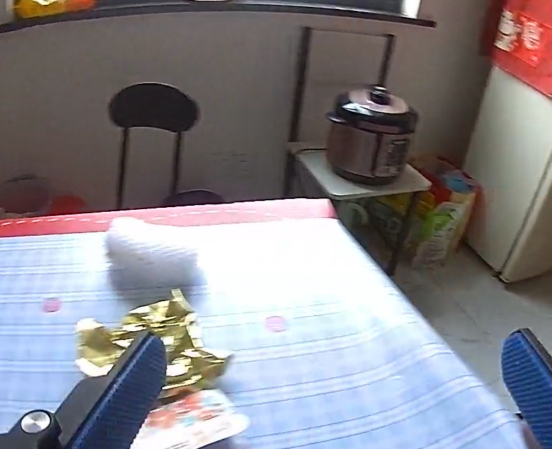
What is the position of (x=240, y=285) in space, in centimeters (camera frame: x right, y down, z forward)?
(-4.2, 7.2, 49.2)

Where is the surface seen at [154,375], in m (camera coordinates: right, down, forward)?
(-0.035, 0.042, 0.110)

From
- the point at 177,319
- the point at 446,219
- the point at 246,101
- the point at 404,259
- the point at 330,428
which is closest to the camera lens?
the point at 330,428

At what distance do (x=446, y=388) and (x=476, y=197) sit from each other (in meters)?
1.515

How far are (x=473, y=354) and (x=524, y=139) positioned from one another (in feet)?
2.705

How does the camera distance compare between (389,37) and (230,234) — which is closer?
(230,234)

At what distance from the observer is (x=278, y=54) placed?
1.328 metres

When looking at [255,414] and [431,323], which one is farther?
[431,323]

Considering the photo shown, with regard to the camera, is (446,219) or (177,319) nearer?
(177,319)

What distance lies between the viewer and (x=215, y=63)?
4.186ft

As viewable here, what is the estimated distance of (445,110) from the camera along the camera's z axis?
1684 mm

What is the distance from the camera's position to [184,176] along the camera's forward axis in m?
1.486

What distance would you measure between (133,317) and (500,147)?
154.9cm

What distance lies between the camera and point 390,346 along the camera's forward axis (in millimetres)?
411

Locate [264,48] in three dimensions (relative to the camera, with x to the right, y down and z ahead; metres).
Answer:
(-0.049, -0.576, 1.302)

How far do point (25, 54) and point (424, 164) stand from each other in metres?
1.646

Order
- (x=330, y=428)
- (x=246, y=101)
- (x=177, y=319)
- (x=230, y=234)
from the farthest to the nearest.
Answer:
(x=246, y=101) > (x=230, y=234) > (x=177, y=319) > (x=330, y=428)

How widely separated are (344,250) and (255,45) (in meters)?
0.973

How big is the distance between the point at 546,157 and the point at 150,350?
1552 mm

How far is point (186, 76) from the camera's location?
1269mm

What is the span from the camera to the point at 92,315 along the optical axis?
17.16 inches

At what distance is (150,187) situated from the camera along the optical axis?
57.46 inches

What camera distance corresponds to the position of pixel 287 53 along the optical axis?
1336mm
